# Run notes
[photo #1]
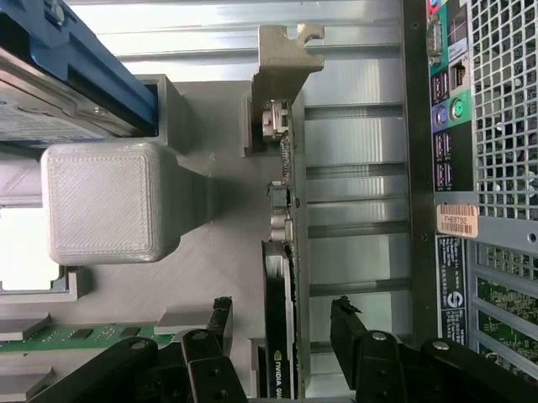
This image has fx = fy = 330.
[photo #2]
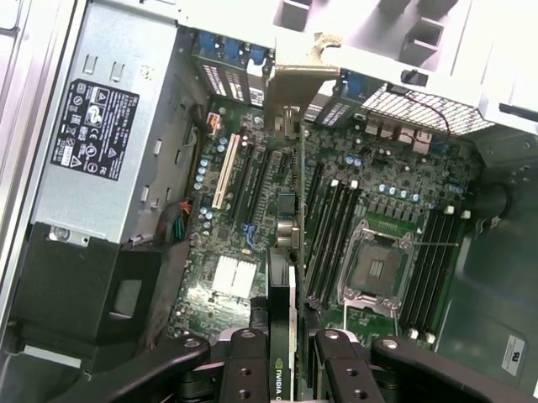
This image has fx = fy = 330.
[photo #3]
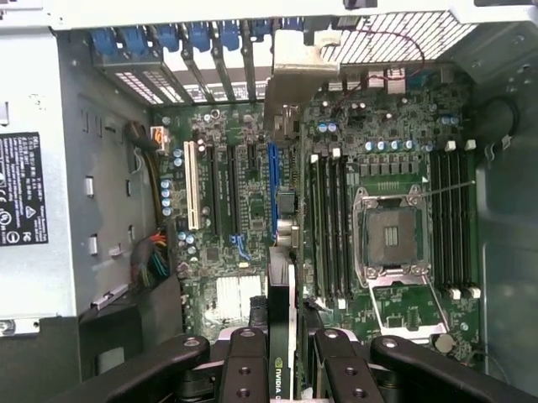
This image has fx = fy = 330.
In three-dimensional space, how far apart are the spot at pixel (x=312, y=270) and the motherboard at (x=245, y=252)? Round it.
3 inches
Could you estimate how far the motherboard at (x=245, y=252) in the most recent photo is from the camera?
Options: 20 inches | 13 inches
13 inches
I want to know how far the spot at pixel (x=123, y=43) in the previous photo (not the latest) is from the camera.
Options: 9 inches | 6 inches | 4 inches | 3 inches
9 inches
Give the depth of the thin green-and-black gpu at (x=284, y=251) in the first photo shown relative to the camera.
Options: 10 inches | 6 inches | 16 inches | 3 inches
6 inches
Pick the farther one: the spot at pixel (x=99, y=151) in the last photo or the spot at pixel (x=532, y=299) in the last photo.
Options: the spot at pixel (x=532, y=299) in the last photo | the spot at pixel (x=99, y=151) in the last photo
the spot at pixel (x=532, y=299) in the last photo
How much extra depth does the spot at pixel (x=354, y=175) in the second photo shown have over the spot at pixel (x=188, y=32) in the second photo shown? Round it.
5 inches
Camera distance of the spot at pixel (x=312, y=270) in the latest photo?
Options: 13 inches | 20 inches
13 inches
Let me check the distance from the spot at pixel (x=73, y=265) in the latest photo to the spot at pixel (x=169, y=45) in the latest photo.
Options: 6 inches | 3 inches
6 inches
